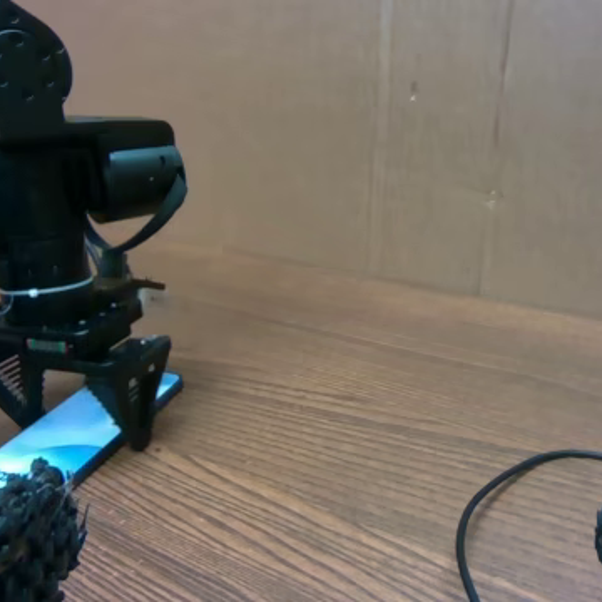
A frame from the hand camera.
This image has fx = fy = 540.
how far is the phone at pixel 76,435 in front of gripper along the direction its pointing About 24.2 cm
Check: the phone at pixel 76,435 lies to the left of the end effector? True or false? True
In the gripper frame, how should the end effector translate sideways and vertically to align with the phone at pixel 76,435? 20.2 cm left, 18.2 cm down
